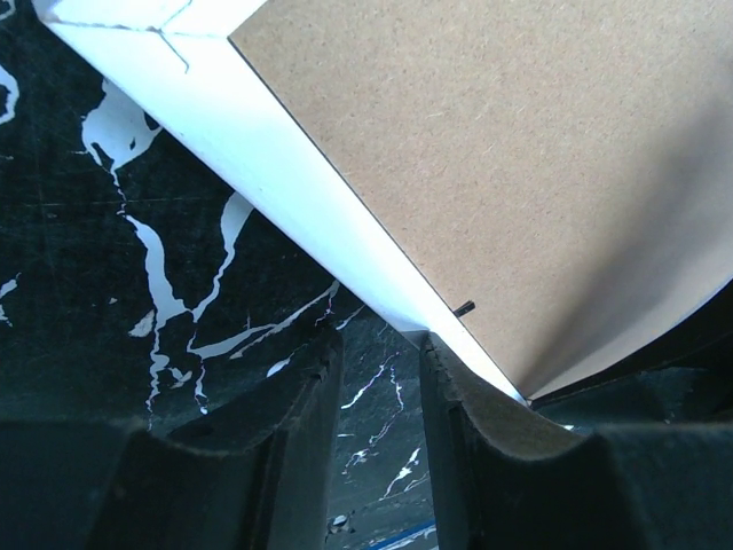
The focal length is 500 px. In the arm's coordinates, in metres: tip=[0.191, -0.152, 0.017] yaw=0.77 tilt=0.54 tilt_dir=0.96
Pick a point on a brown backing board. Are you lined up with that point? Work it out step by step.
Brown backing board: pixel (578, 146)
Spot straight below the gripper: (365, 321)
Offset right in the image ≈ 0.061 m
Offset up in the image ≈ 0.050 m
Image right, in the arm's axes = (cos(yaw), sin(yaw)) = (cos(0.77), sin(0.77)) = (0.718, 0.696)
Image up, in the arm's axes = (-sin(yaw), cos(yaw)) = (-0.696, 0.718)
Move = offset right · image right + offset up · image up = 0.061 · (0.718, 0.696) + 0.050 · (-0.696, 0.718) = (0.009, 0.078) m
Goal = tip + move = (0.191, -0.152) + (0.009, 0.078) = (0.200, -0.074) m
Distance to move = √(0.009² + 0.078²) = 0.079 m
Lined up (within 0.02 m)? 0.079 ≥ 0.02, so no
